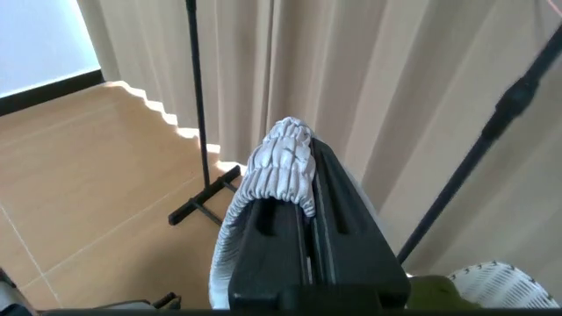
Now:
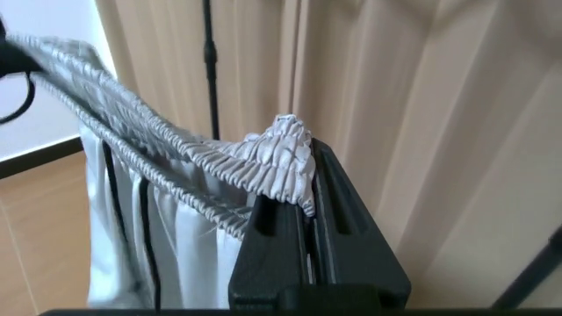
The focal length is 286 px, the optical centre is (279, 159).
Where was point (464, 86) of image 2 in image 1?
[431, 11]
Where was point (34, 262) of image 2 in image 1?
[17, 203]
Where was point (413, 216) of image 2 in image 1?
[381, 142]
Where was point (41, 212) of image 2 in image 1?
[16, 158]
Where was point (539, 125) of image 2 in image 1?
[490, 46]
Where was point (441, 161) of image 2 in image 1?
[407, 86]
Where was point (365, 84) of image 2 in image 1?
[342, 13]
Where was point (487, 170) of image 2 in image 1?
[446, 93]
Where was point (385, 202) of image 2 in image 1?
[357, 130]
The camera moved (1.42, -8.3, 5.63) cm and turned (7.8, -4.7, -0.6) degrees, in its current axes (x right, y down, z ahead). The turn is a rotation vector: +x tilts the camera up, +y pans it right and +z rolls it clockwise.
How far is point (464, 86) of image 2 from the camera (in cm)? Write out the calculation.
In image 1: (431, 11)
Lens distortion: small
Without the rotation = (431, 11) rotated by (-7.8, 4.7, 0.6) degrees = (454, 53)
Shift in y = 53 - 86 = -33 px
Pixels from centre = 53 - 159 = -106 px
Depth = (focal length · move down - pixels from centre · move ahead) / shift = (286 · (-8.3) - (-106) · 5.63) / (-33) = (-2373.8 - (-596.78)) / (-33) = -1777.02 / (-33) = 53.8 cm
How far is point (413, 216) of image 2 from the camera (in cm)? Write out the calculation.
In image 1: (381, 142)
Lens distortion: small
Without the rotation = (381, 142) rotated by (-7.8, 4.7, 0.6) degrees = (408, 182)
Shift in y = 182 - 216 = -34 px
Pixels from centre = 182 - 159 = 23 px
Depth = (focal length · move down - pixels from centre · move ahead) / shift = (286 · (-8.3) - 23 · 5.63) / (-34) = (-2373.8 - 129.49) / (-34) = -2503.29 / (-34) = 73.6 cm
